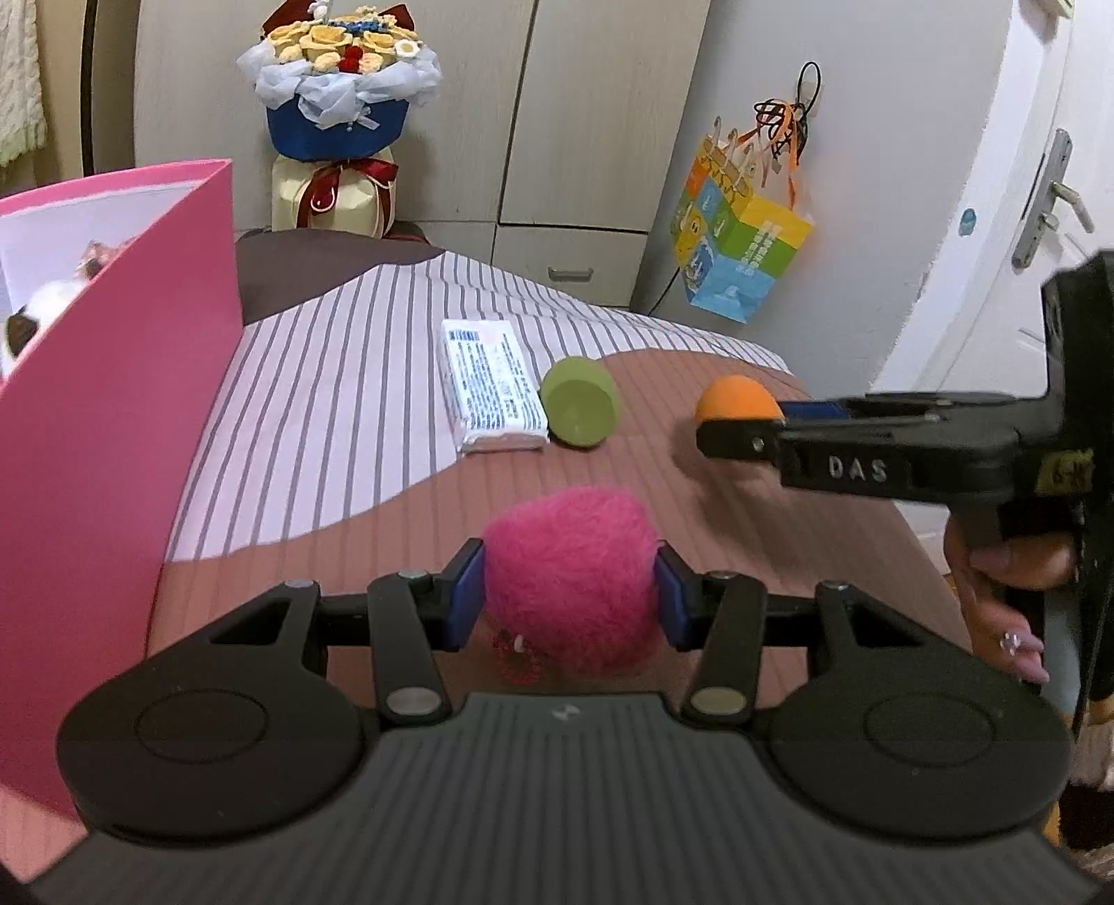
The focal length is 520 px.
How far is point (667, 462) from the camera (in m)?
0.268
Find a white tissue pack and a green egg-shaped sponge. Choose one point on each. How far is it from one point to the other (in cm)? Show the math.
White tissue pack: at (491, 387), depth ≈ 24.5 cm
Green egg-shaped sponge: at (580, 411), depth ≈ 24.7 cm
Gap across the image ≈ 4.3 cm
Depth gap = 24.7 - 24.5 = 0.2 cm
Straight-line distance = √(gap across the image² + depth gap²) = √(4.3² + 0.2²) = 4.3 cm
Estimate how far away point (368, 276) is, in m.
0.340
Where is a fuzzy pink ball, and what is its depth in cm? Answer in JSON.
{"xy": [571, 585], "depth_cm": 12.9}
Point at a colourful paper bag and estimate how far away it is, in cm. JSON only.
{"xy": [739, 258], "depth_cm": 66.5}
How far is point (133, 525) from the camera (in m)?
0.132
